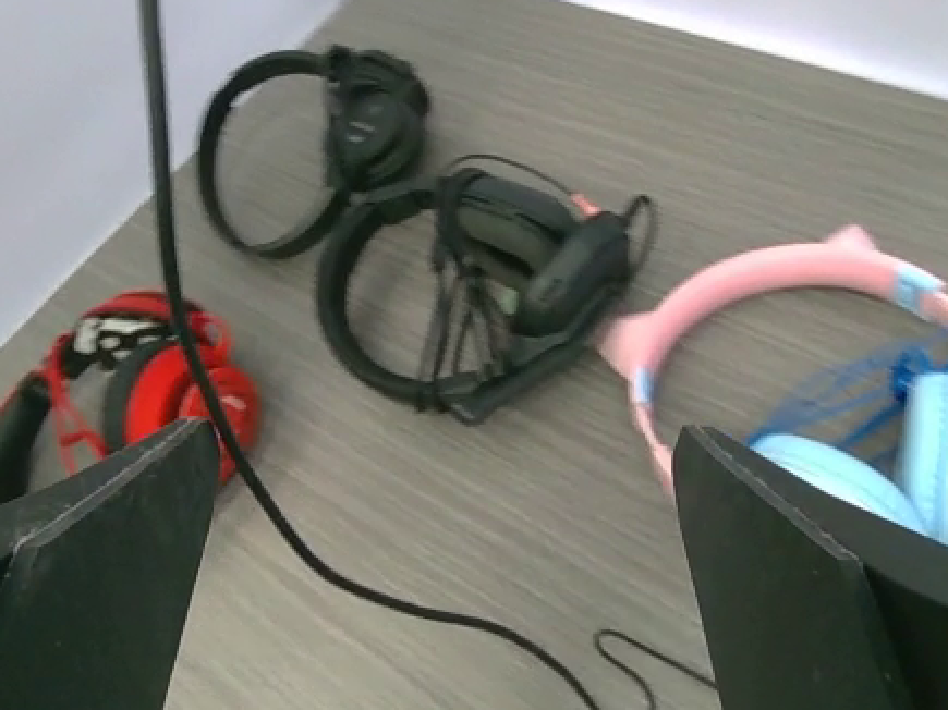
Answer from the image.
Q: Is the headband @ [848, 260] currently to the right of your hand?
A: Yep
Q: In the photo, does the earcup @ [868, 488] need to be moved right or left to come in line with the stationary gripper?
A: left
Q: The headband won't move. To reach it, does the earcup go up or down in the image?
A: up
